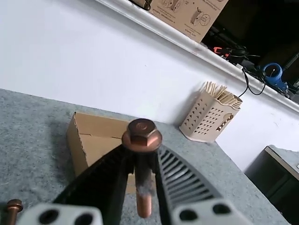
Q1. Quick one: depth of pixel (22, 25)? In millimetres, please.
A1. Roughly 383 millimetres

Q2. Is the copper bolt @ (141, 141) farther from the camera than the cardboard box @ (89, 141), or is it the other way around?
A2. The cardboard box

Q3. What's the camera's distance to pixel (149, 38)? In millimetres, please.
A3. Roughly 499 millimetres

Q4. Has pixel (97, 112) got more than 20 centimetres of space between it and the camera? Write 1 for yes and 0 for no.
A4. 1

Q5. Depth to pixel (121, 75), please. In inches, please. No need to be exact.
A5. Roughly 21 inches

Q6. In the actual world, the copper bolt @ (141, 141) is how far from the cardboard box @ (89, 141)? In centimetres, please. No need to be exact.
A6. Roughly 34 centimetres

